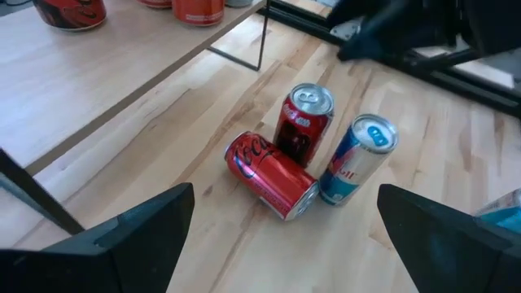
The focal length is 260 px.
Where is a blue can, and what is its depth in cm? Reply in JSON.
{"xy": [355, 159], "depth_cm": 29.0}
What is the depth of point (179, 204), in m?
0.091
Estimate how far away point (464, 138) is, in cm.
49.6
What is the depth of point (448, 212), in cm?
7.7
